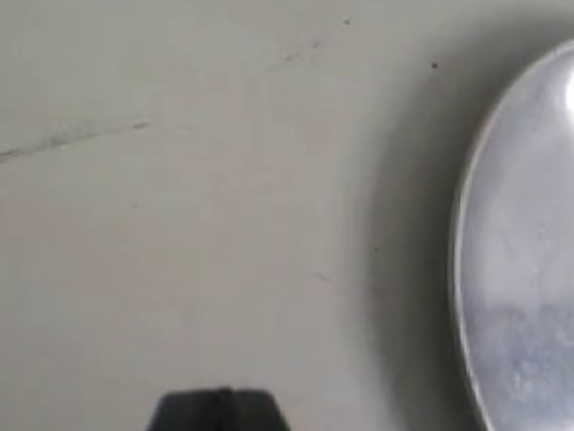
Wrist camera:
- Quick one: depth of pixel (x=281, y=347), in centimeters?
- 28.9 cm
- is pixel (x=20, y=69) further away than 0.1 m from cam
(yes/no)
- yes
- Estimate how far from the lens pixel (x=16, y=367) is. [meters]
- 0.248 m
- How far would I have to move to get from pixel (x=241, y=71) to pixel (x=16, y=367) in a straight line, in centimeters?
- 11.3 cm
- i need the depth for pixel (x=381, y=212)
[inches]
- 12.4 in
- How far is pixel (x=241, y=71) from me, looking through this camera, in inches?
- 11.7 in
